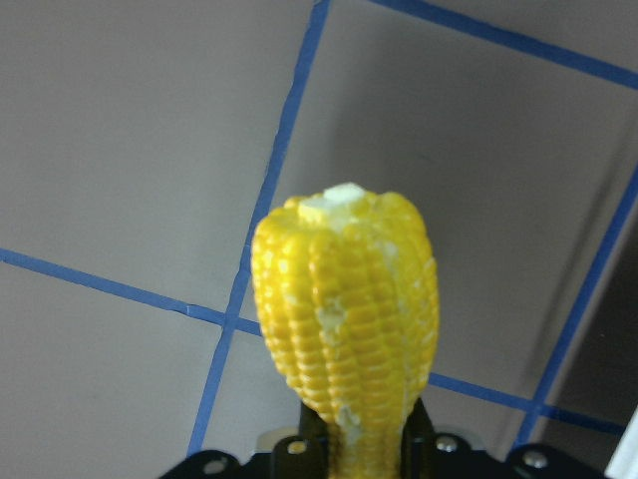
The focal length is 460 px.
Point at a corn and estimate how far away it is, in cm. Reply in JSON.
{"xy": [344, 266], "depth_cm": 11.1}
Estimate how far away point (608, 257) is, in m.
0.328
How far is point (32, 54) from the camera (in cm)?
30.6
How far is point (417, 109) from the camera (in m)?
0.309
